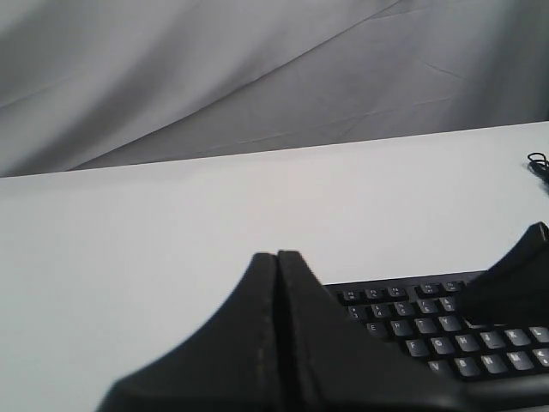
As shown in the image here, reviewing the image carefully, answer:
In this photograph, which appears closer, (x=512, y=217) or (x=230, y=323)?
(x=230, y=323)

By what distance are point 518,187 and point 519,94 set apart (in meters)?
0.594

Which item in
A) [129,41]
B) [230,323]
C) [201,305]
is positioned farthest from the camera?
[129,41]

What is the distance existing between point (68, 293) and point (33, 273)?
0.190 feet

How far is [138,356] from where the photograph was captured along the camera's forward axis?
0.343 m

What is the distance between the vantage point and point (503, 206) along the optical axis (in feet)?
1.636

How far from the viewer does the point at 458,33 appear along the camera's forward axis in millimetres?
936

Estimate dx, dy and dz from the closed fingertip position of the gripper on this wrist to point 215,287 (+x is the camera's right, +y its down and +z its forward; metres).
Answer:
(-0.057, 0.065, 0.288)

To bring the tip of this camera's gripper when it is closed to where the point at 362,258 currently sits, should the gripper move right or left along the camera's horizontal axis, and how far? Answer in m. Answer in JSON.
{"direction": "right", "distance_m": 0.090}

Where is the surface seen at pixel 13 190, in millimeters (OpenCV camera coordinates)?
(-354, 4, 581)

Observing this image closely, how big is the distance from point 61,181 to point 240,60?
44.4cm

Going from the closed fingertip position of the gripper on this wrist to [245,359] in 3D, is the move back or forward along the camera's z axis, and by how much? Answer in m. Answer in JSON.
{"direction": "back", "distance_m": 0.056}

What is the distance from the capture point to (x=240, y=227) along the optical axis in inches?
19.19

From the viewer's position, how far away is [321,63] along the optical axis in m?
0.926

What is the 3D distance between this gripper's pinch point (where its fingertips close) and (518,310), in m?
0.183

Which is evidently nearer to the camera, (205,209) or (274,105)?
(205,209)

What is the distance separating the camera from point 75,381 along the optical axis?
1.070 ft

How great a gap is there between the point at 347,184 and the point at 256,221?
0.452 feet

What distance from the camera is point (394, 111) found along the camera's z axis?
3.331 feet

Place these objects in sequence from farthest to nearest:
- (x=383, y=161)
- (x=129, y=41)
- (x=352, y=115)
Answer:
(x=352, y=115), (x=129, y=41), (x=383, y=161)

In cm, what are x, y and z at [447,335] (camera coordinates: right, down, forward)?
(13.1, 11.1, 32.1)

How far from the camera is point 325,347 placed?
0.069 m

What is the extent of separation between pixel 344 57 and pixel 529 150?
0.447m

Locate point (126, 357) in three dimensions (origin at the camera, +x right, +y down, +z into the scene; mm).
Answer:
(-118, 137, 343)

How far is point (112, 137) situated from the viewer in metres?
0.906

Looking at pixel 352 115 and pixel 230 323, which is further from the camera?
pixel 352 115

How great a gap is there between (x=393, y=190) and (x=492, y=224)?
0.382 feet
